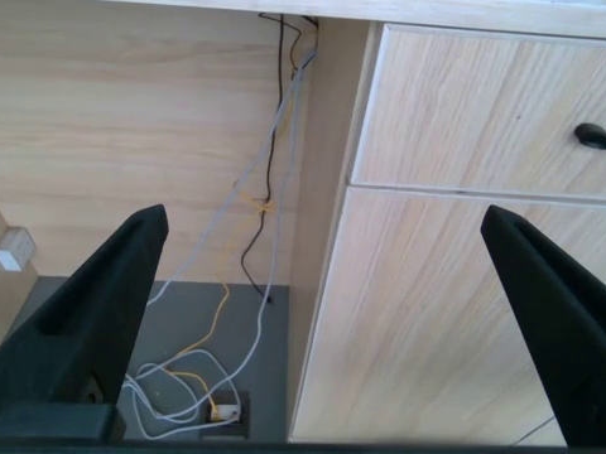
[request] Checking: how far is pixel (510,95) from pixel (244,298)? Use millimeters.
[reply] 1015
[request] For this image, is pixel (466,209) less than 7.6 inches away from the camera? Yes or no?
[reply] no
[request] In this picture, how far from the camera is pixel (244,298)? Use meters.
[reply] 1.211
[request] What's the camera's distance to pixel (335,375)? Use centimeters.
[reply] 59.3
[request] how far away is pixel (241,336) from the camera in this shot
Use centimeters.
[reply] 113.8
